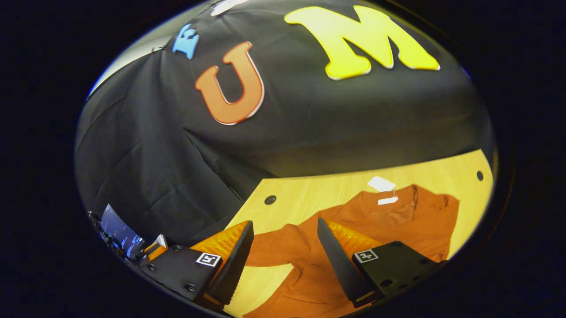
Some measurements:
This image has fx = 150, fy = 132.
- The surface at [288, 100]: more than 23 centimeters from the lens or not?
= Yes.
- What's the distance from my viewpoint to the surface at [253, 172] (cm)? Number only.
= 68.5
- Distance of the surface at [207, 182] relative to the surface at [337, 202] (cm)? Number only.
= 64.3
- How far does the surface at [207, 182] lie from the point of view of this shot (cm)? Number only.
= 68.3
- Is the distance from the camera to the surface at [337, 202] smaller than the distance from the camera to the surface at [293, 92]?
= No.
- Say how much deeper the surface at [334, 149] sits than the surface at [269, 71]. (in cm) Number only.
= 11.0
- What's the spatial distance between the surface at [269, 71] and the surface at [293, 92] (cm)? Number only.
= 10.4
